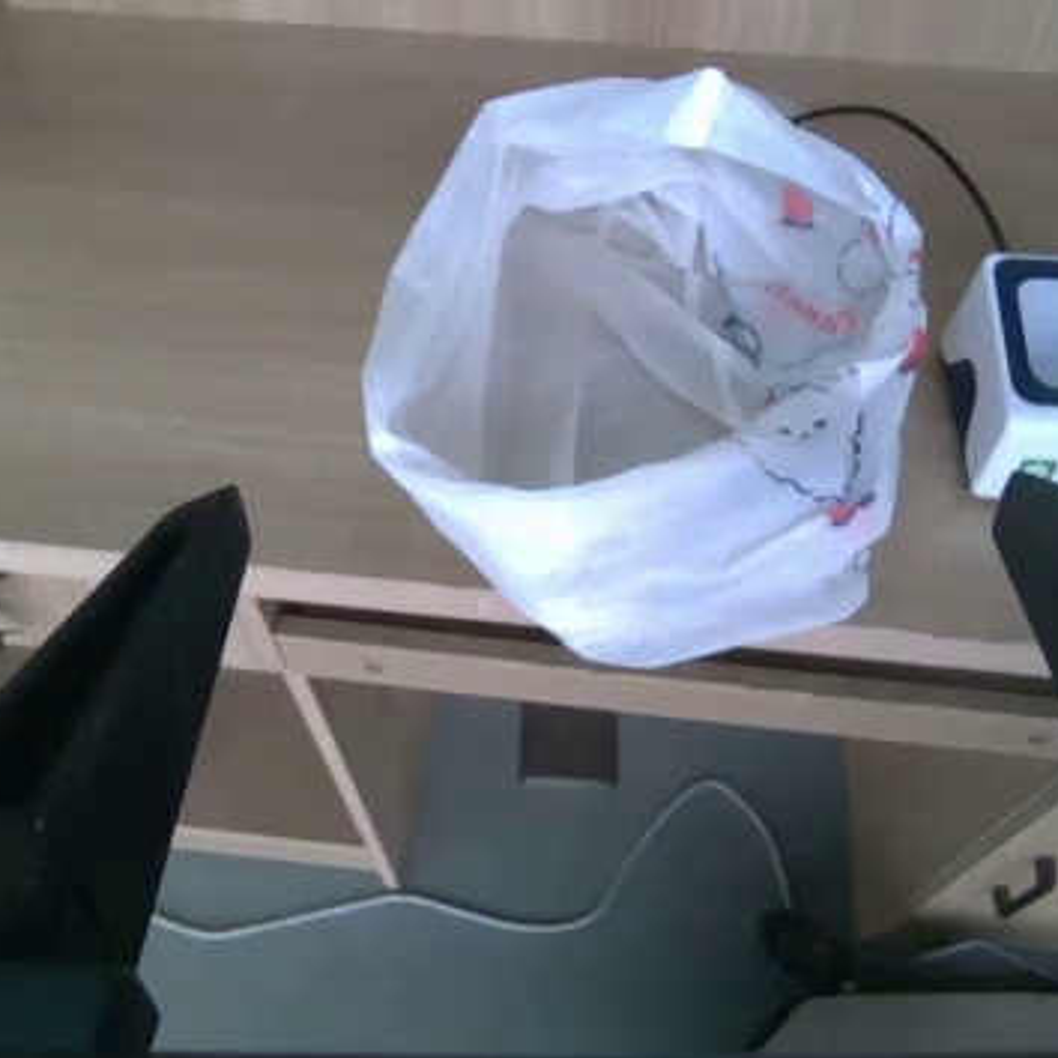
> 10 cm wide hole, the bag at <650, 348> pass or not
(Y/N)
N
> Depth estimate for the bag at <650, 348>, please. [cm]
Estimated at 53.8 cm.
